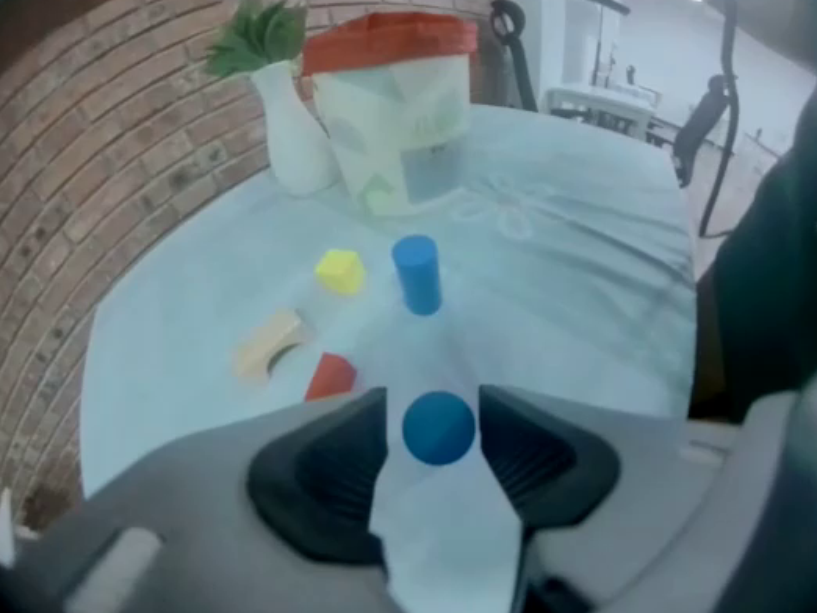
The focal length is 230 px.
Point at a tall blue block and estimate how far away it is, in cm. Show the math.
Position in the image: (418, 271)
Edges: (399, 276), (438, 274)
Apparent span = sqrt((438 - 399)^2 + (276 - 274)^2) = 39 px
Physical span: about 2.8 cm
Depth = focal length * physical span / apparent span = 230 * 2.8 / 39 = 16.5 cm
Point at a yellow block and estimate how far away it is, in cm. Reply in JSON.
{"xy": [338, 271], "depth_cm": 20.0}
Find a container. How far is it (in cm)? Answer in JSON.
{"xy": [398, 111], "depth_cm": 20.1}
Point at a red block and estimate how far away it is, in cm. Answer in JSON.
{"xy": [331, 374], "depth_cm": 14.0}
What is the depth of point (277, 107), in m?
0.265
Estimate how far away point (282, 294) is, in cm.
23.2
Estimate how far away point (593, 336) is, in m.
0.164
